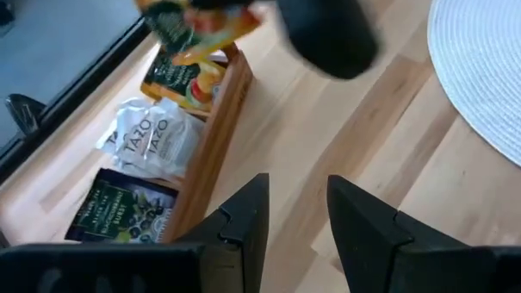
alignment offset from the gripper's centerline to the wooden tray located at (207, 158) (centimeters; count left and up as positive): (8.1, -5.9)
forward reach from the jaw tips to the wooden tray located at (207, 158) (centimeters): 16.3
